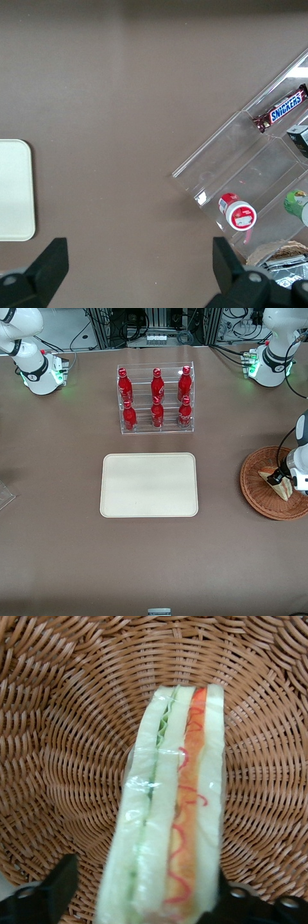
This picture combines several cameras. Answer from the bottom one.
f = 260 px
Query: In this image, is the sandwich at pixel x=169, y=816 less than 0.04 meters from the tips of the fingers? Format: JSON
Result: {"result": false}
